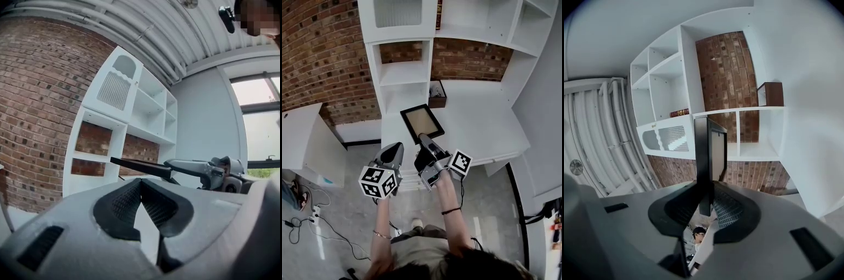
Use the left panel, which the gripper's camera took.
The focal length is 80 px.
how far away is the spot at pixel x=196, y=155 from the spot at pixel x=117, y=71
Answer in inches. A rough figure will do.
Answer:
It's about 51 inches.
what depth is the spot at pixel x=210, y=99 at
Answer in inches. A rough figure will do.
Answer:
I'd estimate 38 inches.
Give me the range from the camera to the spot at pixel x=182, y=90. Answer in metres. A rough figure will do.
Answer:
Approximately 1.33 metres.
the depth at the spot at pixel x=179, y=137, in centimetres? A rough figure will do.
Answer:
About 123 centimetres.
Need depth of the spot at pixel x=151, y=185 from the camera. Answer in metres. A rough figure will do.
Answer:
0.09 metres, roughly.
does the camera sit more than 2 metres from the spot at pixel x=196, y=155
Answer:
no
